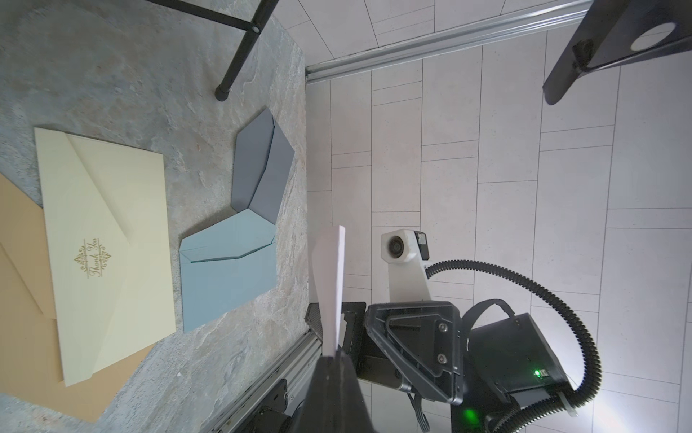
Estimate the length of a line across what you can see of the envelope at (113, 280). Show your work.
True size ~ 22.1 cm
Opposite edges: (98, 140), (122, 359)
Size in the image = sqrt((122 - 98)**2 + (359 - 140)**2) = 220 px
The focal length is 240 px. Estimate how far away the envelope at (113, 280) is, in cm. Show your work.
Distance from the camera = focal length * true size / size in the image = 240 * 22.1 / 220 = 24.1 cm
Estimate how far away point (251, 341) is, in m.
0.472
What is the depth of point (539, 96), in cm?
53.5
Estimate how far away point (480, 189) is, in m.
0.591
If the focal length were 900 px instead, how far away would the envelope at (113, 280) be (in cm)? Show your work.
Distance from the camera = focal length * true size / size in the image = 900 * 22.1 / 220 = 90.4 cm
